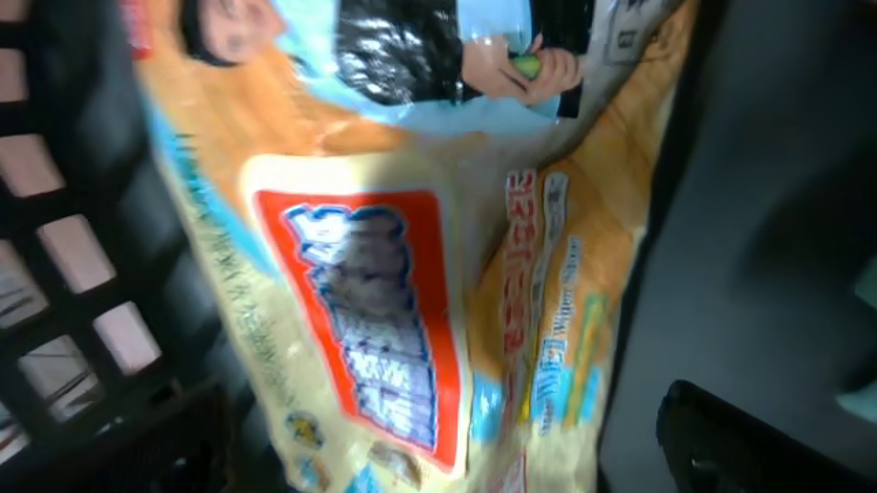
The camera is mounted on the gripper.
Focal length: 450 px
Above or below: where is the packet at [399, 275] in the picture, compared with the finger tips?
above
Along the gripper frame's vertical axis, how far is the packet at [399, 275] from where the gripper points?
2.3 centimetres up
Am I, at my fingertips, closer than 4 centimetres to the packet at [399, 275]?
yes
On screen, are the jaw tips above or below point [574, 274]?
below
